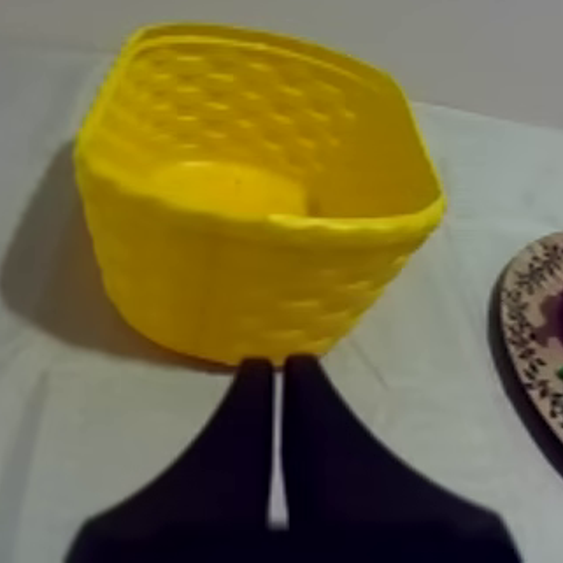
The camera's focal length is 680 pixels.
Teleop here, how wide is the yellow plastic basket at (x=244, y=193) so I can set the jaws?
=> 6.8 inches
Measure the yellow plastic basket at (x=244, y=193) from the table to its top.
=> 4.5 inches
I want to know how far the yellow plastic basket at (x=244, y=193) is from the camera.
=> 20.1 inches
